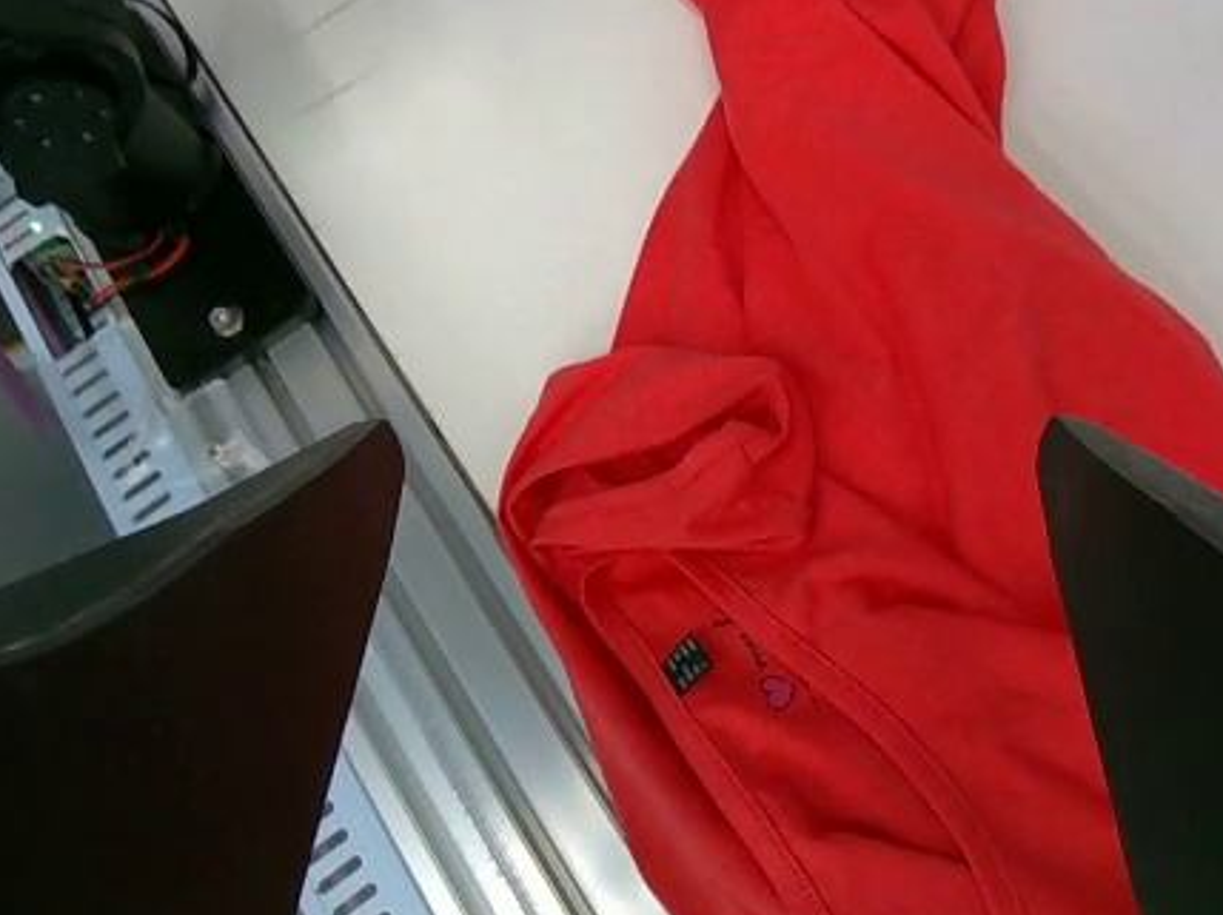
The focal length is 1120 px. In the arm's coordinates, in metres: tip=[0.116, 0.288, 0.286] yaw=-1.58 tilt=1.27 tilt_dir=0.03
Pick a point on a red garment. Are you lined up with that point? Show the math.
Red garment: at (773, 523)
Spot straight below the gripper: (803, 643)
Offset right in the image ≈ -0.008 m
Offset up in the image ≈ 0.039 m
Image right, in the arm's axes = (cos(yaw), sin(yaw)) = (cos(-1.58), sin(-1.58)) = (-0.009, -1.000)
Image up, in the arm's axes = (-sin(yaw), cos(yaw)) = (1.000, -0.009)
Move = offset right × image right + offset up × image up = -0.008 × (-0.009, -1.000) + 0.039 × (1.000, -0.009) = (0.039, 0.008) m
Goal = tip + move = (0.116, 0.288) + (0.039, 0.008) = (0.155, 0.296) m
Length of the move = √(0.039² + 0.008²) = 0.040 m
Lined up (within 0.02 m)? 0.040 ≥ 0.02, so no
